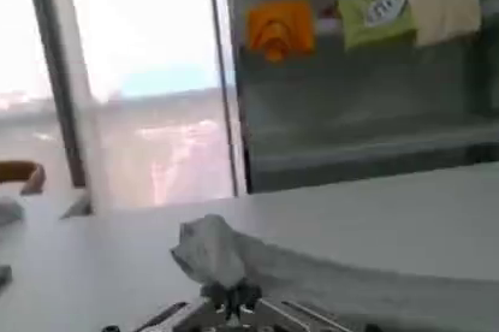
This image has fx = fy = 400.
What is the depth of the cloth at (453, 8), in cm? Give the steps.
Physical span ≈ 18.8 cm
Edge pixels: (412, 17), (478, 4)
Apparent span = √((478 − 412)² + (17 − 4)²) = 67 px
Distance from the camera = focal length × physical span ÷ apparent span = 400 × 18.8 ÷ 67 = 112.2 cm
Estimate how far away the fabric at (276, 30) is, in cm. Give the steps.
Physical span ≈ 17.7 cm
Edge pixels: (248, 32), (313, 29)
Apparent span = √((313 − 248)² + (32 − 29)²) = 65 px
Distance from the camera = focal length × physical span ÷ apparent span = 400 × 17.7 ÷ 65 = 108.9 cm
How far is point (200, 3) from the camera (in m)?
1.594
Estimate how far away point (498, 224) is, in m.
0.424
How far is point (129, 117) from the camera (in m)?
1.737
